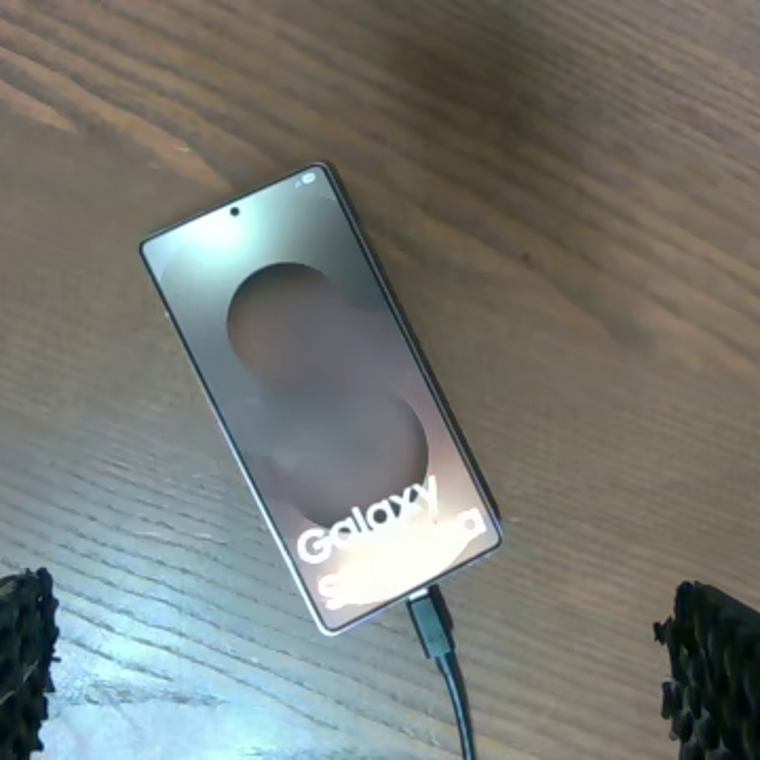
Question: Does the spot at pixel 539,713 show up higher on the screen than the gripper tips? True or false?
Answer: false

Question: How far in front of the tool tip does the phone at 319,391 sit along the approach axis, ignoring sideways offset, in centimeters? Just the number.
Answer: 16.0

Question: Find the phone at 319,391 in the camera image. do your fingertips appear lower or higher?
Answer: lower

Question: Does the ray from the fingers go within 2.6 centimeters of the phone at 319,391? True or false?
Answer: false

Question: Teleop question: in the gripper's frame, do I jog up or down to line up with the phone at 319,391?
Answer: down

